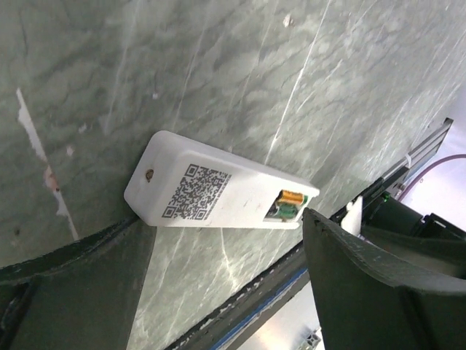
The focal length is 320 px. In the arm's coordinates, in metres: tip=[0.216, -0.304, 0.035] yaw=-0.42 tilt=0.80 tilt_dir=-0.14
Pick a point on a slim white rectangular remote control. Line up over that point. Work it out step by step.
Slim white rectangular remote control: at (198, 187)
Going straight down, the gripper lands at: (220, 208)
Offset right in the picture ≈ -0.011 m
Offset up in the picture ≈ 0.020 m
Picture right, in the arm's axes = (cos(yaw), sin(yaw)) = (cos(-0.42), sin(-0.42)) = (0.913, -0.408)
Picture up, in the arm's axes = (-sin(yaw), cos(yaw)) = (0.408, 0.913)
Move = offset right × picture right + offset up × picture up = -0.011 × (0.913, -0.408) + 0.020 × (0.408, 0.913) = (-0.002, 0.023) m
New position = tip + move = (0.216, -0.304) + (-0.002, 0.023) = (0.214, -0.281) m
Distance to move = √((-0.002)² + 0.023²) = 0.023 m
Lined up before moving (within 0.02 m)? 0.023 ≥ 0.02, so no
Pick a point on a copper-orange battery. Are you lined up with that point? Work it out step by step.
Copper-orange battery: at (288, 197)
Going straight down, the gripper lands at: (220, 208)
Offset right in the picture ≈ 0.053 m
Offset up in the picture ≈ -0.025 m (measured in the arm's xy plane; from this camera angle, the point appears above the landing spot)
Picture right, in the arm's axes = (cos(yaw), sin(yaw)) = (cos(-0.42), sin(-0.42)) = (0.913, -0.408)
Picture up, in the arm's axes = (-sin(yaw), cos(yaw)) = (0.408, 0.913)
Move = offset right × picture right + offset up × picture up = 0.053 × (0.913, -0.408) + (-0.025) × (0.408, 0.913) = (0.038, -0.044) m
New position = tip + move = (0.216, -0.304) + (0.038, -0.044) = (0.254, -0.348) m
Distance to move = √(0.038² + (-0.044)²) = 0.058 m
Lined up (within 0.02 m)? 0.058 ≥ 0.02, so no
